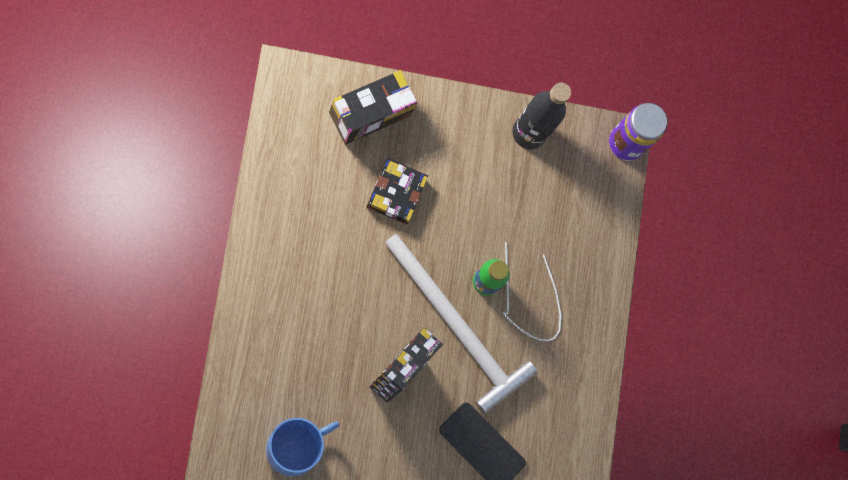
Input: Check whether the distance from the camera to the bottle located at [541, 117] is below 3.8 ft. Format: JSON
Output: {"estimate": false}
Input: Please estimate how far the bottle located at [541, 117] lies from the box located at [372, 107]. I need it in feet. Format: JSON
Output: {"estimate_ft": 0.9}
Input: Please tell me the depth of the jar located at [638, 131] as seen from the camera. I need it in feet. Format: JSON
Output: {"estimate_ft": 8.8}
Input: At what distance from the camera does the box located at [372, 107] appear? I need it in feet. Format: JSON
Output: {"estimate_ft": 8.8}
